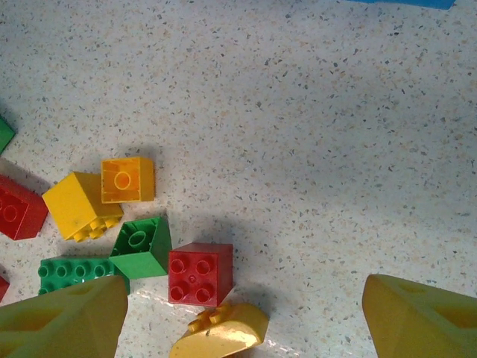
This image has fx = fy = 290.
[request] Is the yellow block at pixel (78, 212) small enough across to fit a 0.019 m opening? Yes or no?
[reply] No.
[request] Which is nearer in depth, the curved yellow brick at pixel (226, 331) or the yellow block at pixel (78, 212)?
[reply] The curved yellow brick.
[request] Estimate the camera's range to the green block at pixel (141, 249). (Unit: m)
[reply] 0.202 m.
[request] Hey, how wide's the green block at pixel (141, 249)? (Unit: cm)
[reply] 4.0 cm.
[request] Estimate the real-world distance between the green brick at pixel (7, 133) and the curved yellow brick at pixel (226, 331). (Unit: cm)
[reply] 24.2 cm.
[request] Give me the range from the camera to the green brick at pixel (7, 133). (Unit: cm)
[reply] 24.7 cm.
